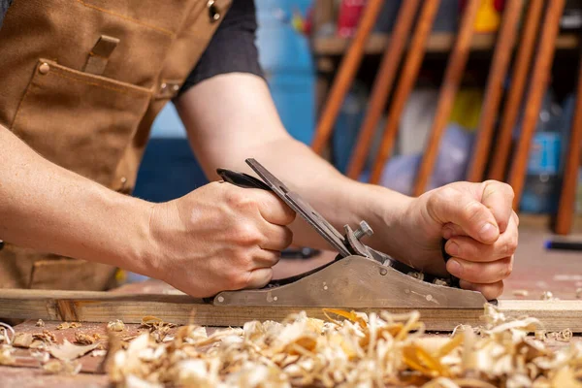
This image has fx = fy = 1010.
lens-to-apron pocket near (80, 118) distance: 101.5 cm
lens-to-hand plane distance: 85.0 cm
the hand plane len: 25.2 cm
